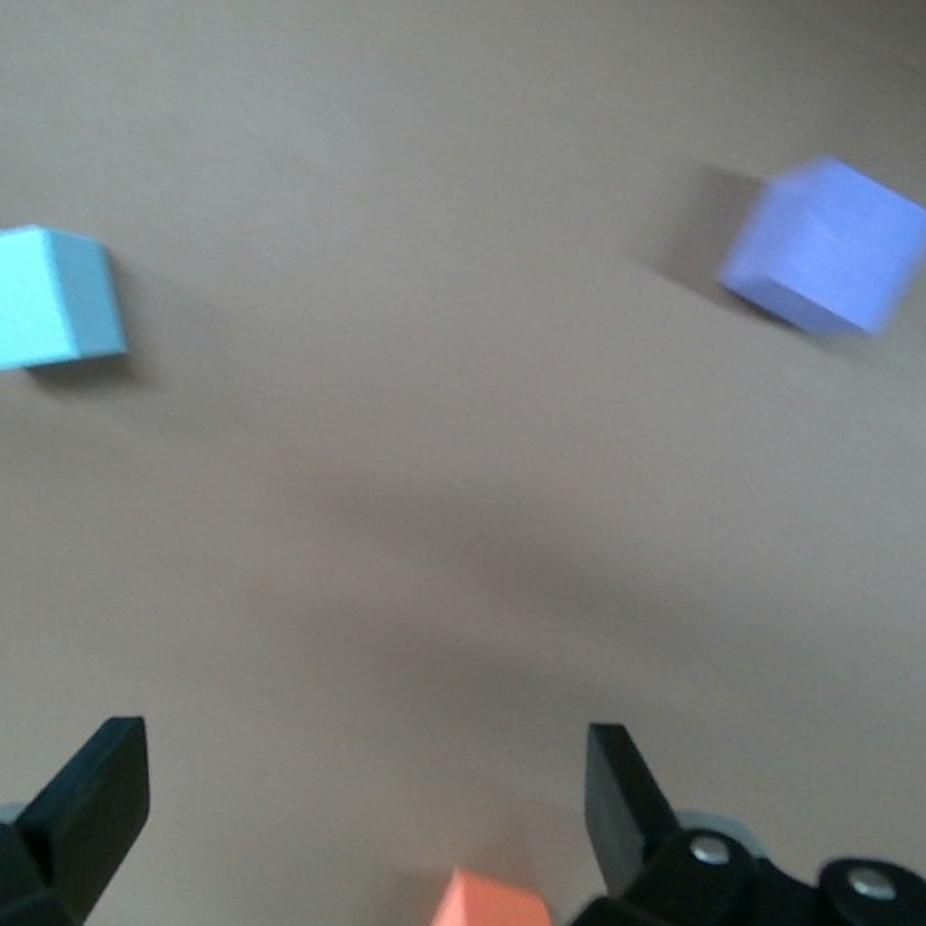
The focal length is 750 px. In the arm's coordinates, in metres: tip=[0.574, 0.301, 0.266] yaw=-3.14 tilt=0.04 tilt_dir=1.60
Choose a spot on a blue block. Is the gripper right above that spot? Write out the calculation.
Blue block: pixel (22, 294)
Spot straight below the gripper: (399, 495)
Offset right in the picture ≈ -0.173 m
Offset up in the picture ≈ 0.112 m
Picture right, in the arm's axes = (cos(yaw), sin(yaw)) = (cos(-3.14), sin(-3.14)) = (-1.000, -0.002)
Picture up, in the arm's axes = (-sin(yaw), cos(yaw)) = (0.002, -1.000)
Move = offset right × picture right + offset up × picture up = -0.173 × (-1.000, -0.002) + 0.112 × (0.002, -1.000) = (0.173, -0.112) m
Target = tip + move = (0.574, 0.301) + (0.173, -0.112) = (0.747, 0.189) m
Distance to move = √(0.173² + (-0.112)²) = 0.206 m
Lined up (within 0.02 m)? 0.206 ≥ 0.02, so no
